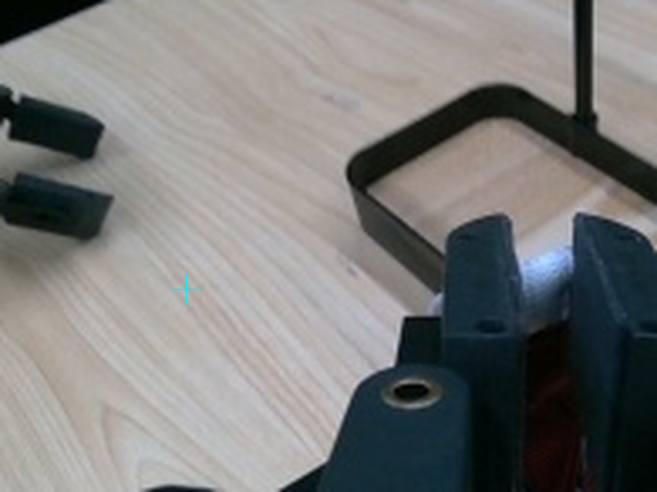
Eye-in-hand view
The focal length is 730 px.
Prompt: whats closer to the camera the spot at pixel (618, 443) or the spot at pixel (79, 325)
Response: The spot at pixel (618, 443).

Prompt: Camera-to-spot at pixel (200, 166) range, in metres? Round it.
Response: About 0.39 m.

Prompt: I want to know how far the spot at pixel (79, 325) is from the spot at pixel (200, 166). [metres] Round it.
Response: About 0.10 m.

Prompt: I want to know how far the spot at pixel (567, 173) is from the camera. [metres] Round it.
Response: About 0.32 m.

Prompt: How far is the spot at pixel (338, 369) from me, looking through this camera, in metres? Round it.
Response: About 0.28 m.

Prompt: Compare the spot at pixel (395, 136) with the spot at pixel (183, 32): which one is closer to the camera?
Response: The spot at pixel (395, 136).

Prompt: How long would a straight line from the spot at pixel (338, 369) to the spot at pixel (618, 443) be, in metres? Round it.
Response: About 0.21 m.

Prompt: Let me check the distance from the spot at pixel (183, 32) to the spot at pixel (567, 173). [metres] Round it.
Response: About 0.29 m.

